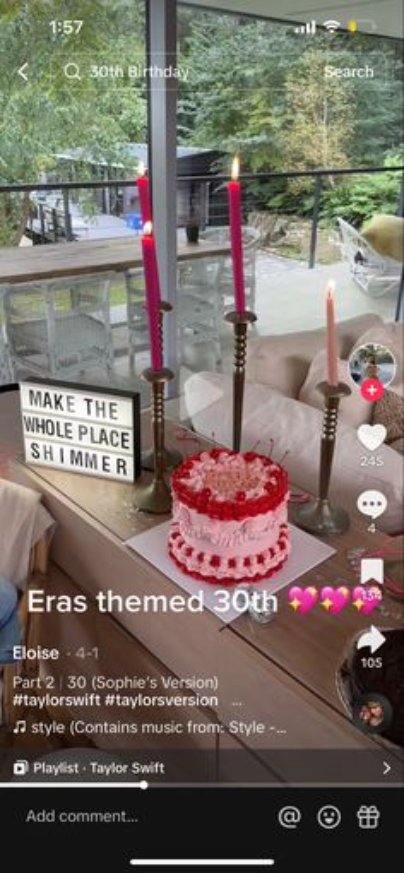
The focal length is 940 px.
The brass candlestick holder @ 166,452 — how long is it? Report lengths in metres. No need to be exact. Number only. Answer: 0.3
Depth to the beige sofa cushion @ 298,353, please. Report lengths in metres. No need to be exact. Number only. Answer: 2.5
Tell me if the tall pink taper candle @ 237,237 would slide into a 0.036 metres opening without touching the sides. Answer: yes
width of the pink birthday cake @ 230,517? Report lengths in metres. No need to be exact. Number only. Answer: 0.2
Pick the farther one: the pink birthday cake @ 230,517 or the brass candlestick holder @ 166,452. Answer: brass candlestick holder
